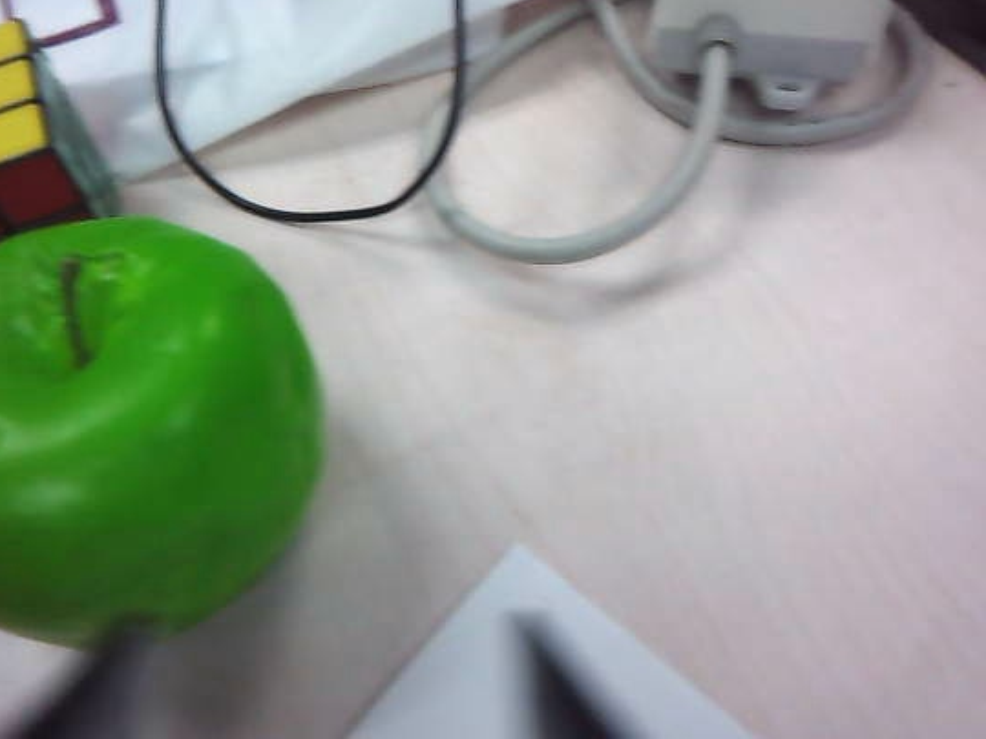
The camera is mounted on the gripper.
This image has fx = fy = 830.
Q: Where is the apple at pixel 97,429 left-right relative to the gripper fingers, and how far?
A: Left 40 millimeters
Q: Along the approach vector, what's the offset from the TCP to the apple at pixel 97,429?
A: 36 millimeters
